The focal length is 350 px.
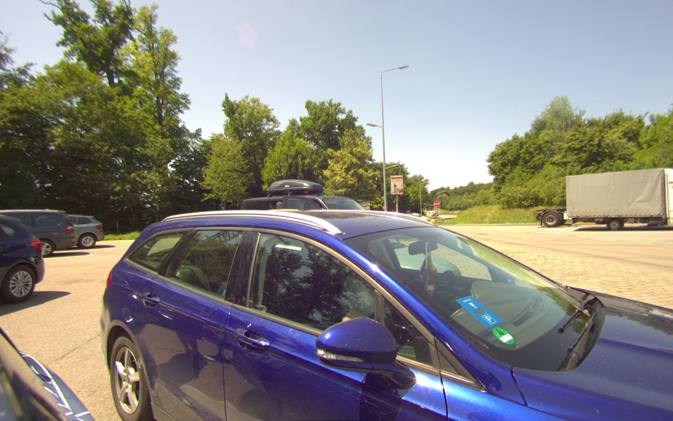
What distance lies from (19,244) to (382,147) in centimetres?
2364

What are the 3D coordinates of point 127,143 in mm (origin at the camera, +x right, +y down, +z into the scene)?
(-15662, -4922, 26836)

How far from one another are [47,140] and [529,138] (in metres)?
54.1

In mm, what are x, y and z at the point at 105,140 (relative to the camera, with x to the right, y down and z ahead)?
(-18022, -5306, 27896)

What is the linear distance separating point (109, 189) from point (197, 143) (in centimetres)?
2027

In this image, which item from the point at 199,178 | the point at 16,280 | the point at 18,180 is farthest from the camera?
the point at 199,178

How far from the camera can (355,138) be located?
24.8m

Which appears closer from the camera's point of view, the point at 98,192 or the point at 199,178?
the point at 98,192

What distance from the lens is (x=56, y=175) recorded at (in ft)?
79.8

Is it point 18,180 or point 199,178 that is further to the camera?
point 199,178

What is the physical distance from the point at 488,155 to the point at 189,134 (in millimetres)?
40377

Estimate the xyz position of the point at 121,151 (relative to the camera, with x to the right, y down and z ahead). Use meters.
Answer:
(-15.25, -4.08, 25.47)

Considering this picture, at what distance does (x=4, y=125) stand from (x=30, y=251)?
71.0 feet

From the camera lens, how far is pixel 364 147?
24.6m

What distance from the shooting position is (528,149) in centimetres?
4529

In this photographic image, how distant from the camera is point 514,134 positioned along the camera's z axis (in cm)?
4802

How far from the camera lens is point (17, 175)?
71.7 ft

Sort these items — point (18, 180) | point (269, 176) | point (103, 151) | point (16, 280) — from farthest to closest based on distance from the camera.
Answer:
point (269, 176)
point (103, 151)
point (18, 180)
point (16, 280)

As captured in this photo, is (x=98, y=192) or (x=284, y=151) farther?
(x=284, y=151)

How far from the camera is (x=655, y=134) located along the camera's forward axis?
36.0 metres

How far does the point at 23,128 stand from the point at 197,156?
18467 millimetres

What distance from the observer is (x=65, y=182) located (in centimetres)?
2353

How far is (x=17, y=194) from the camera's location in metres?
21.0
